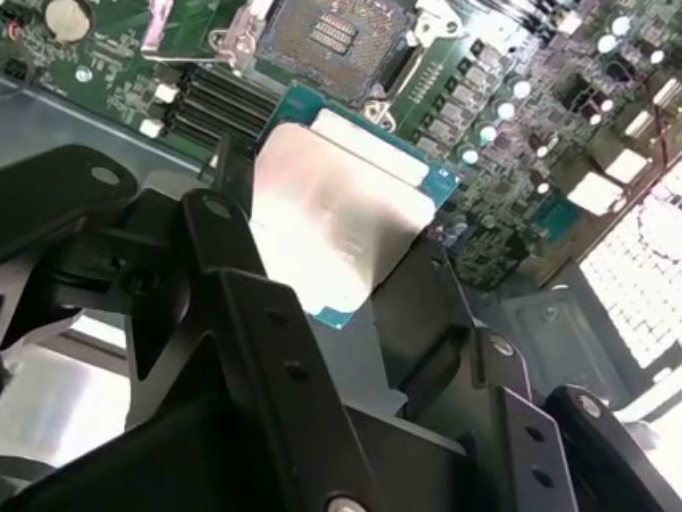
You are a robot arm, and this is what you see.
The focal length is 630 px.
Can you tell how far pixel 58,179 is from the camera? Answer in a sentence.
The depth is 9.4 centimeters.
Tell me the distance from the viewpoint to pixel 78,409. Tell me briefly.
Roughly 38.4 centimeters from the viewpoint.
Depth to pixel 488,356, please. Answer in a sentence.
Pixel 488,356 sits about 11.9 centimeters away.
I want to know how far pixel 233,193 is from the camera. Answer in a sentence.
The camera is 12.1 centimeters from pixel 233,193.
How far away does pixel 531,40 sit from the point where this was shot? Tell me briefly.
30.5 centimeters, roughly.
